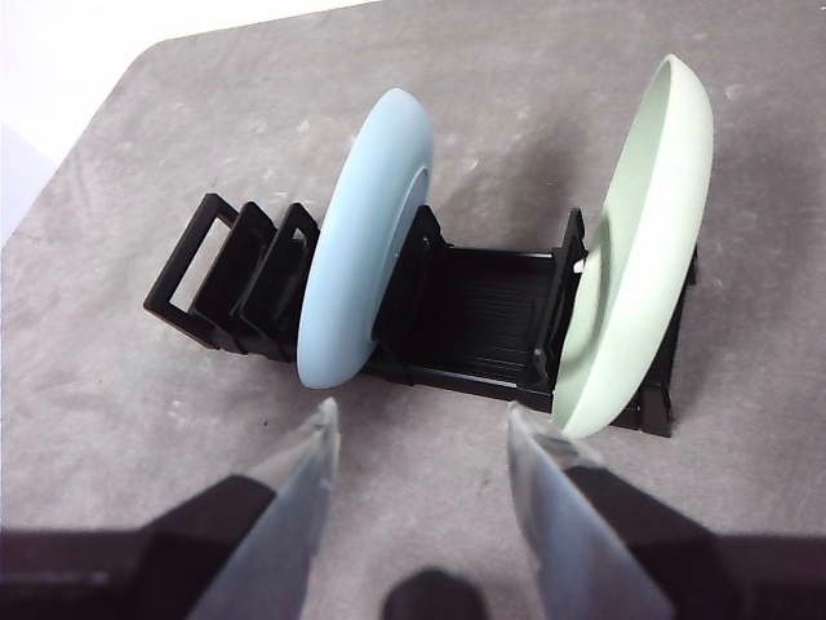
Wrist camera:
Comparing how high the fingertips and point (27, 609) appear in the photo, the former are higher.
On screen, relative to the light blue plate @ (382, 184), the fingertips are lower.
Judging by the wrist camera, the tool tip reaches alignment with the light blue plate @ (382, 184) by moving up.
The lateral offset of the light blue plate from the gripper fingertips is 0.8 inches left.
